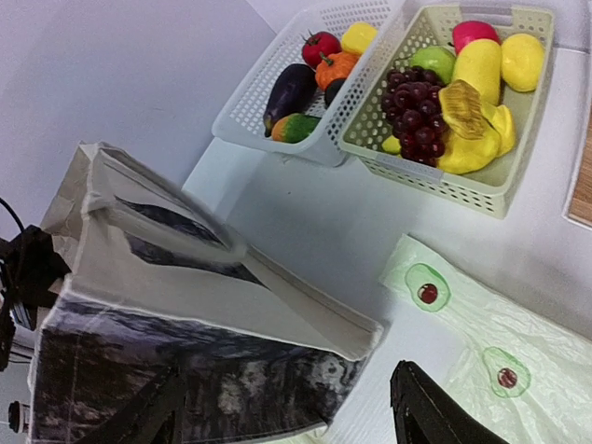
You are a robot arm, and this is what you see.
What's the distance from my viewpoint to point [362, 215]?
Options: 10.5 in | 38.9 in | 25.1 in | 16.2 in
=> 16.2 in
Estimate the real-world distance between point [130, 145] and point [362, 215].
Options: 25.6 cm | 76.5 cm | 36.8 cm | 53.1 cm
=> 53.1 cm
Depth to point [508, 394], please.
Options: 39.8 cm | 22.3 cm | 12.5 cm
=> 22.3 cm
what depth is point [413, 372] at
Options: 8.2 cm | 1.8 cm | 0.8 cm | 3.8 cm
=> 8.2 cm
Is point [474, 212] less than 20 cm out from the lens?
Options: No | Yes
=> No
